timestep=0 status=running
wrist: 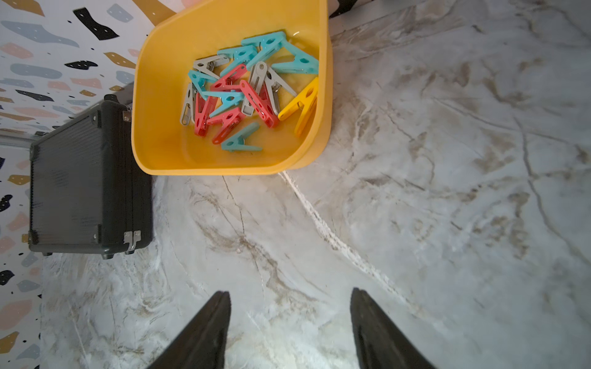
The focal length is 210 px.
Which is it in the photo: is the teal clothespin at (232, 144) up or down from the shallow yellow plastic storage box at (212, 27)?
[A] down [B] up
[A] down
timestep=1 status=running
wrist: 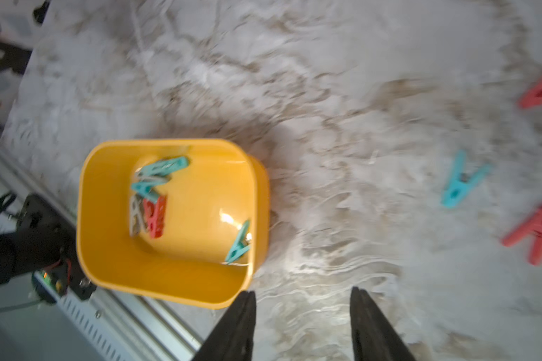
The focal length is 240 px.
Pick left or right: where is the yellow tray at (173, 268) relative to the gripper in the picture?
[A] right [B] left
[B] left
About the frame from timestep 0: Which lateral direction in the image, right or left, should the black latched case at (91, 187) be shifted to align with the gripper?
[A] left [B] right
[B] right
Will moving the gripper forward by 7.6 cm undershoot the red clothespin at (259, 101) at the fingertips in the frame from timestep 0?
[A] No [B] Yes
[B] Yes
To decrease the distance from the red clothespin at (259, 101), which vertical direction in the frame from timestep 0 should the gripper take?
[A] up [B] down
[A] up
